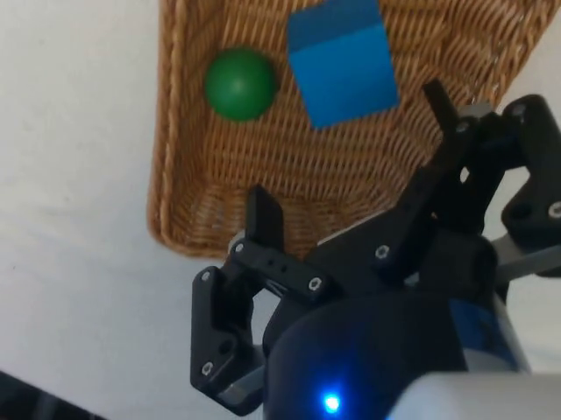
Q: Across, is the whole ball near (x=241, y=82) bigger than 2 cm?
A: yes
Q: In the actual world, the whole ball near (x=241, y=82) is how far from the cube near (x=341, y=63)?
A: About 6.1 cm.
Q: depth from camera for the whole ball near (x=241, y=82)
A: It's roughly 30.4 cm from the lens.
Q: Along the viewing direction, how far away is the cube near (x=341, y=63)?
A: It's about 27.4 cm away.
